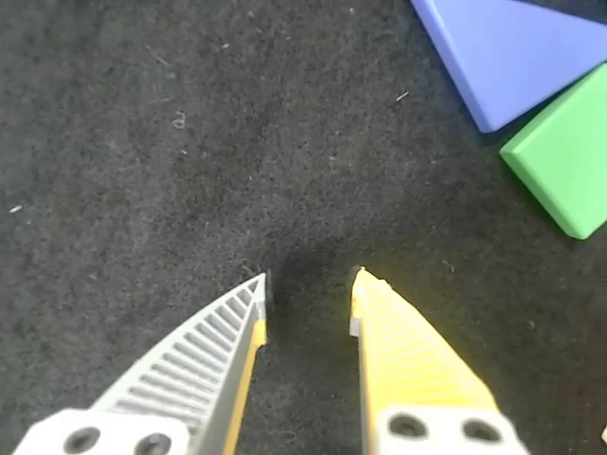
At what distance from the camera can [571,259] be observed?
13.4 cm

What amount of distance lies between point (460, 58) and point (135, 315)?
0.390ft

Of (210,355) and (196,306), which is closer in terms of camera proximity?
(210,355)

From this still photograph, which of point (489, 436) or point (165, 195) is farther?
point (165, 195)

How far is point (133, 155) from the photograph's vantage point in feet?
0.409

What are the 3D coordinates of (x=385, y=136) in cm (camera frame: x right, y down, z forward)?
(2.7, -2.5, 12.7)

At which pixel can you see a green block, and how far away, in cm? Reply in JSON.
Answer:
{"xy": [569, 161], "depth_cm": 12.0}

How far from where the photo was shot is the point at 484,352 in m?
0.138

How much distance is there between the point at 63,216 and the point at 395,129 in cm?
10.0

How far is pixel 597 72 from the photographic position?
11.7 cm

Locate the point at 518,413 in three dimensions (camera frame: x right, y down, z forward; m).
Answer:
(0.074, 0.063, 0.141)

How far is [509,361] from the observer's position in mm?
139

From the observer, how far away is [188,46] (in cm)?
12.1

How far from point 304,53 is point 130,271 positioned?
0.268 feet

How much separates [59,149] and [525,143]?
0.429ft

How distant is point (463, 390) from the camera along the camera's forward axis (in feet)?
0.282

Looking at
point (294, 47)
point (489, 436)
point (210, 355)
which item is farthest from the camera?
point (294, 47)

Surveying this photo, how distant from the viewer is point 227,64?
0.122 meters
